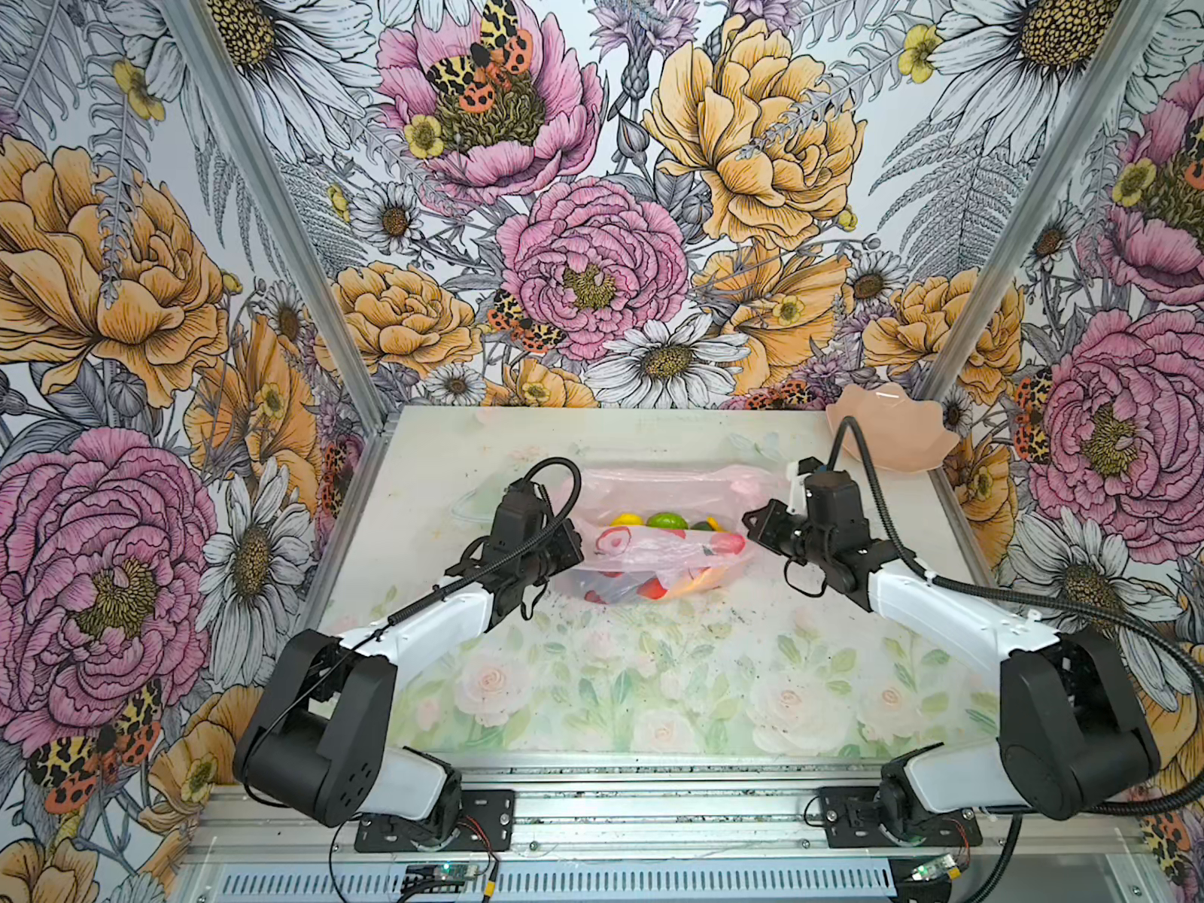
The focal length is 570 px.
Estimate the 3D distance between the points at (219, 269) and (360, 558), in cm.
49.8
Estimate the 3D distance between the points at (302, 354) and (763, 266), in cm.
82.8
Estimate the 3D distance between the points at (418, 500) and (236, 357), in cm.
38.6
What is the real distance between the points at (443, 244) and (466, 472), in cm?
42.5
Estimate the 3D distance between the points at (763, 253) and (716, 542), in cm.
51.7
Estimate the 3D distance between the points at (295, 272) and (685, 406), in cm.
78.2
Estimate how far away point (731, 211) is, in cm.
94.2
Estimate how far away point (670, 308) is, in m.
1.08
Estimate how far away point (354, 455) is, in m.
1.20
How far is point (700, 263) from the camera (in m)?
1.01
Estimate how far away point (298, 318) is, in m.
0.99
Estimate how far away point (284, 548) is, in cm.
94.7
